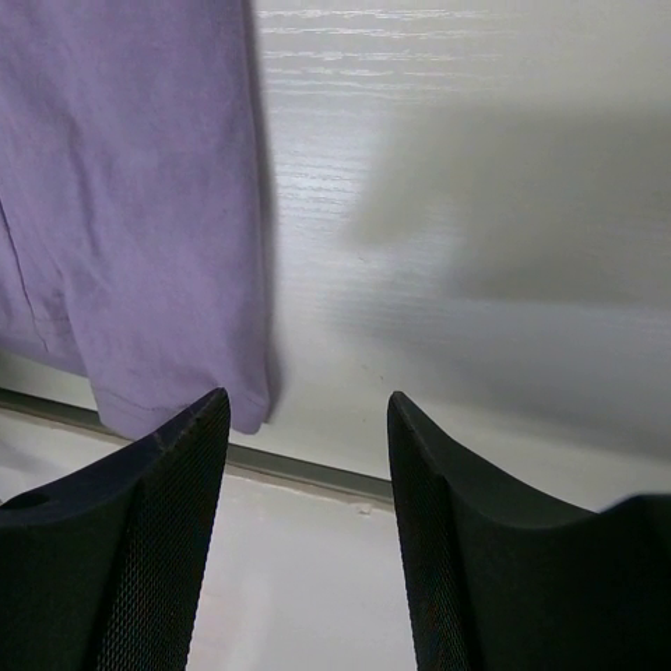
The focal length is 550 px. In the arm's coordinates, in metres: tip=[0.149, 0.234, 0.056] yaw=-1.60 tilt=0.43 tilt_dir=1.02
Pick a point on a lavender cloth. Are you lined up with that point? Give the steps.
Lavender cloth: at (66, 208)
Where the gripper would land: (363, 310)
Gap right in the picture ~ -0.112 m
Gap up in the picture ~ 0.022 m
Picture right, in the arm's axes = (cos(yaw), sin(yaw)) = (cos(-1.60), sin(-1.60)) = (-0.029, -1.000)
Picture up, in the arm's axes = (-sin(yaw), cos(yaw)) = (1.000, -0.029)
Move = gap right * picture right + gap up * picture up = -0.112 * (-0.029, -1.000) + 0.022 * (1.000, -0.029) = (0.025, 0.111) m
Target = tip + move = (0.149, 0.234) + (0.025, 0.111) = (0.174, 0.345) m
Length of the move = sqrt(0.025**2 + 0.111**2) = 0.114 m
Lined up (within 0.02 m)? 0.114 >= 0.02, so no
